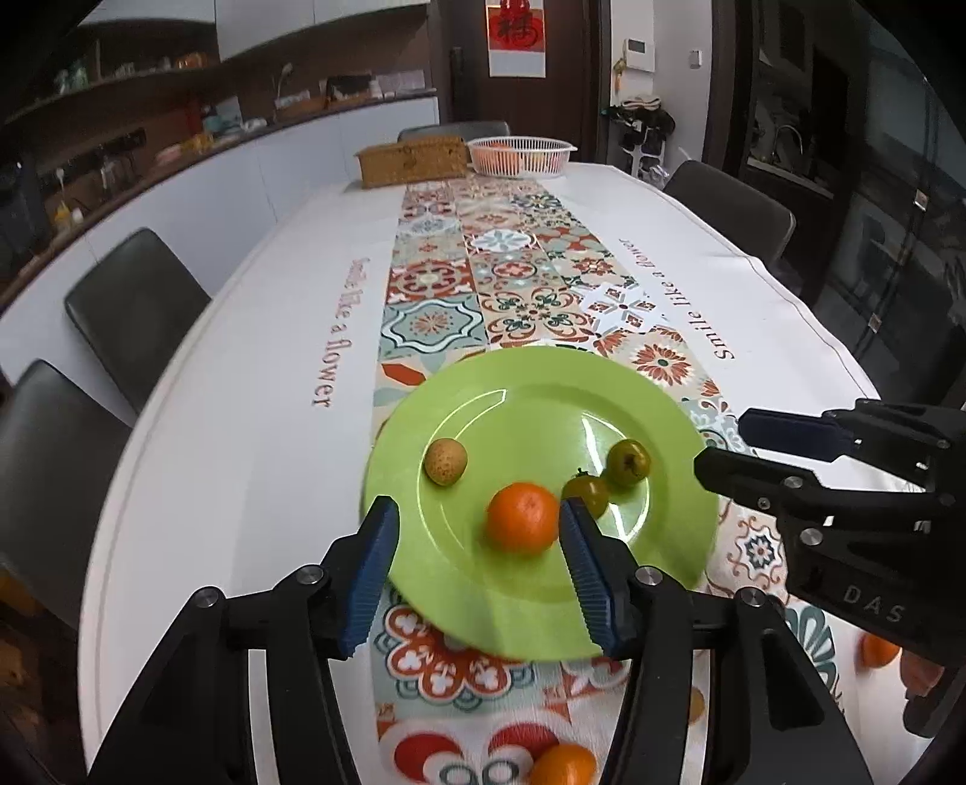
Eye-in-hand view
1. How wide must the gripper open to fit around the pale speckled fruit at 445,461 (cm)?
Looks like 2.5 cm.
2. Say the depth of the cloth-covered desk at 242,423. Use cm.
Somewhere near 28.0 cm.
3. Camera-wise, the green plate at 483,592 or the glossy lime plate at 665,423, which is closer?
The closer one is the green plate.
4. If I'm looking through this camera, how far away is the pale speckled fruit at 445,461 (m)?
Around 0.216 m.
